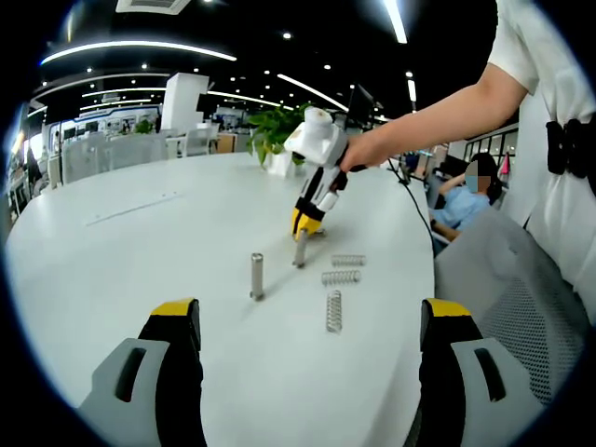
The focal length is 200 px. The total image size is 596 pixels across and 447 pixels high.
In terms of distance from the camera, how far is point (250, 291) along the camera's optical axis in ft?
0.706

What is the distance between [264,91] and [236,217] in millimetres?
6750

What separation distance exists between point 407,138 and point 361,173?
981 millimetres

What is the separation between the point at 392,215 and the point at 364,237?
0.223 metres

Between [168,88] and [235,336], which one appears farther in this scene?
[168,88]

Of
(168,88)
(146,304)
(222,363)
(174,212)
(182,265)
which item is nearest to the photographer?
(222,363)

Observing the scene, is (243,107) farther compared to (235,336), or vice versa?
(243,107)

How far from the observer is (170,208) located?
0.368m

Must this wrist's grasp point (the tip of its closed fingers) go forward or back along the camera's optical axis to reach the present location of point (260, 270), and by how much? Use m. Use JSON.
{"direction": "forward", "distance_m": 0.075}

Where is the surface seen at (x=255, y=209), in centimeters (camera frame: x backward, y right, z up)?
(-43.0, -11.1, 2.0)

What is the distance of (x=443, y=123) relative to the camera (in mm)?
208

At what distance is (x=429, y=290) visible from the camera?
0.838 ft

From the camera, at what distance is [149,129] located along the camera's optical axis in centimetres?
216.7

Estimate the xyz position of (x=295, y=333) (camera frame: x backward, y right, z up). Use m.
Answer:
(-0.173, -0.010, -0.115)

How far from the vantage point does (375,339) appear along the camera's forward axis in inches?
6.83

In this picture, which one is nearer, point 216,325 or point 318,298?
point 216,325

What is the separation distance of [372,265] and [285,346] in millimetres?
199

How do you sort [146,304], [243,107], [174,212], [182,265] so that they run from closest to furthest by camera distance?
1. [146,304]
2. [182,265]
3. [174,212]
4. [243,107]

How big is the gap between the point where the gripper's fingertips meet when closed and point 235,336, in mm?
98

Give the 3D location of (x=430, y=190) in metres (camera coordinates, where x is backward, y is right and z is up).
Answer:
(-2.767, 2.072, 0.468)

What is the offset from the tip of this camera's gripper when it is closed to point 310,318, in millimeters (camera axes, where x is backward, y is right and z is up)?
(-80, 2, -50)

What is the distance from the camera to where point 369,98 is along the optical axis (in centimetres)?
169.9

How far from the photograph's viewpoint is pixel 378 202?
65.5 cm

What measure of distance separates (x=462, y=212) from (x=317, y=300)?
1.066 metres

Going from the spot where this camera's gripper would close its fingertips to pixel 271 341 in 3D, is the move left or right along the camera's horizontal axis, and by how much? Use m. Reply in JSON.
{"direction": "left", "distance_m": 0.036}

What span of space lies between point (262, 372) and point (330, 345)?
0.072 metres

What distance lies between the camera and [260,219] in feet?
1.290
